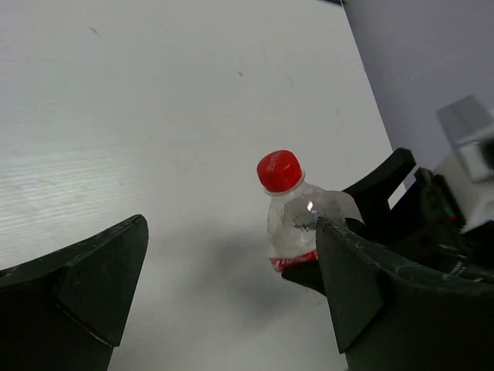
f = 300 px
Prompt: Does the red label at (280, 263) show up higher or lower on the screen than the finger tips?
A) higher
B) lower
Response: B

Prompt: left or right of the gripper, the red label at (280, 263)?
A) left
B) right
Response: B

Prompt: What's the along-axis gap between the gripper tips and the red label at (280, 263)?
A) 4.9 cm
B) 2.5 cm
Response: B

